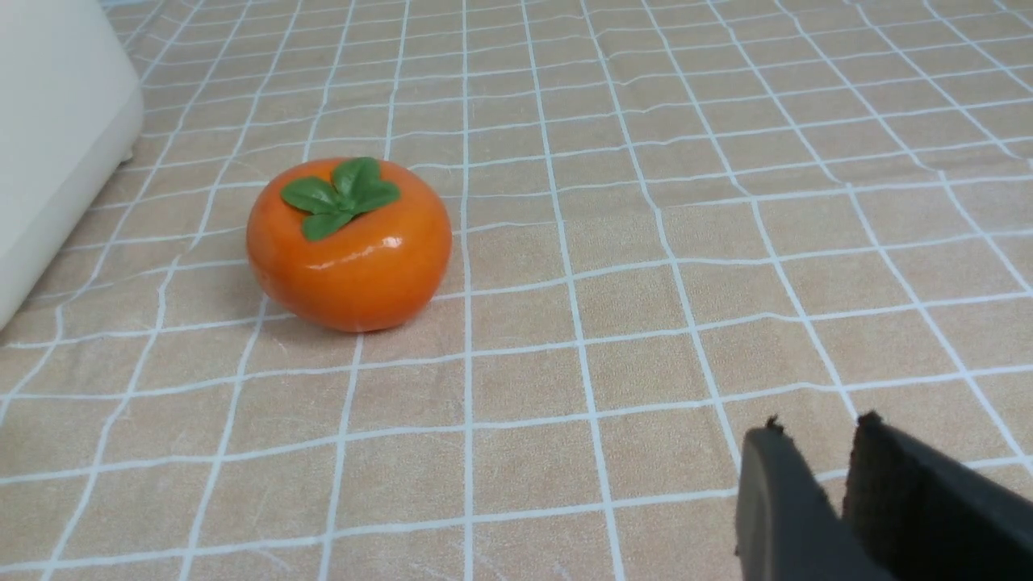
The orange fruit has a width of 8 cm.
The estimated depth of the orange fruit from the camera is 29 cm.
